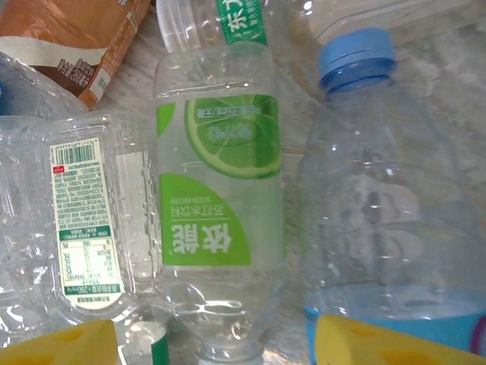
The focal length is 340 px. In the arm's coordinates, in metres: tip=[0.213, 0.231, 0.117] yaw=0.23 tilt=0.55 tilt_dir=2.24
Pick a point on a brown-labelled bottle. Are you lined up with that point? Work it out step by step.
Brown-labelled bottle: at (64, 39)
Spot straight below the gripper: (245, 296)
Gap right in the image ≈ -0.082 m
Gap up in the image ≈ 0.121 m
Image right, in the arm's axes = (cos(yaw), sin(yaw)) = (cos(0.23), sin(0.23)) = (0.974, 0.228)
Image up, in the arm's axes = (-sin(yaw), cos(yaw)) = (-0.228, 0.974)
Move = gap right * image right + gap up * image up = -0.082 * (0.974, 0.228) + 0.121 * (-0.228, 0.974) = (-0.107, 0.099) m
New position = tip + move = (0.213, 0.231) + (-0.107, 0.099) = (0.106, 0.330) m
Length of the move = sqrt((-0.107)^2 + 0.099^2) = 0.146 m
Lined up (within 0.02 m)? 0.146 >= 0.02, so no
